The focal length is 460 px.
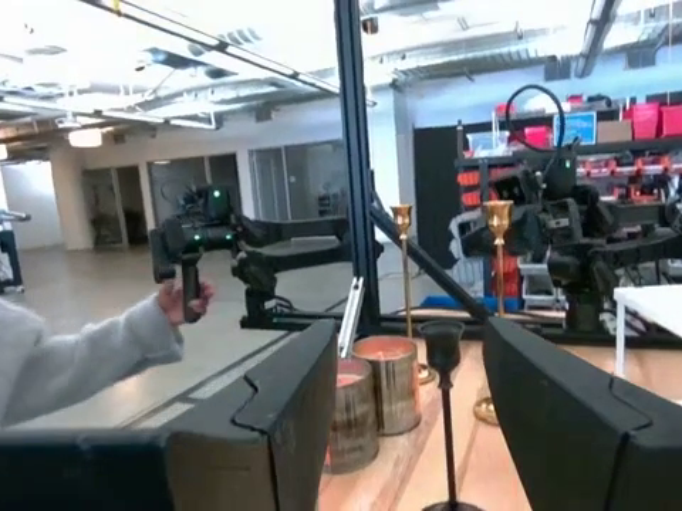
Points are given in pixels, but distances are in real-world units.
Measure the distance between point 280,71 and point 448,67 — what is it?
1760 mm

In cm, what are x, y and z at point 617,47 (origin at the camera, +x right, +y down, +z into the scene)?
(267.4, -201.5, 431.0)

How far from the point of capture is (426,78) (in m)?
4.833

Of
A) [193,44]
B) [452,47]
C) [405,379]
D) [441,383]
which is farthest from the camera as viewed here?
[452,47]

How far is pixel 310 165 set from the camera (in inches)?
202.40

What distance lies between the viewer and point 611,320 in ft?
2.258

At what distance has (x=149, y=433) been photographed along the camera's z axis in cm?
3.6

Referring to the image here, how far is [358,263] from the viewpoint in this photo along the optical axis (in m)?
0.820

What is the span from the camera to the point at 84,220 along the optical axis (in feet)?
17.817

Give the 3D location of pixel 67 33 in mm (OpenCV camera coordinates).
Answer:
(-2297, -1872, 3997)

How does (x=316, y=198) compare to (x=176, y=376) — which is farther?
(x=316, y=198)

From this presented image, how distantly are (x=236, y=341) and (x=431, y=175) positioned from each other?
2.477m

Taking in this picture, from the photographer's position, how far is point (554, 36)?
444.7cm

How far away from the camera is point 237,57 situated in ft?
14.571

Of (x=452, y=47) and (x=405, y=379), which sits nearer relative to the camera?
(x=405, y=379)

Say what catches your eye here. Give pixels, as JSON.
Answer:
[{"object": "black holder", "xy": [445, 410]}]

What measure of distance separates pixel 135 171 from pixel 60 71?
3.889 feet

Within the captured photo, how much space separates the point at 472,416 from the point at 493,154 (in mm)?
2436
